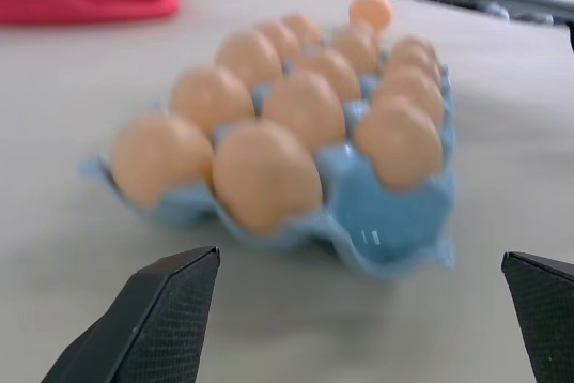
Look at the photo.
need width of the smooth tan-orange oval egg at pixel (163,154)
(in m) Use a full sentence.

The real width of the smooth tan-orange oval egg at pixel (163,154) is roughly 0.032 meters.

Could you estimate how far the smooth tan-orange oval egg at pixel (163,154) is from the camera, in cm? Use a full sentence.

The camera sees the smooth tan-orange oval egg at pixel (163,154) at a depth of 13.1 centimeters.

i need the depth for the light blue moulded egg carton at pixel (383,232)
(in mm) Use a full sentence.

The distance between the lens and the light blue moulded egg carton at pixel (383,232) is 153 millimeters.

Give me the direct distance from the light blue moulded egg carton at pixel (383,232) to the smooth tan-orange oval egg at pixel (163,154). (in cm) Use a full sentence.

The distance of the light blue moulded egg carton at pixel (383,232) from the smooth tan-orange oval egg at pixel (163,154) is about 7.8 centimeters.

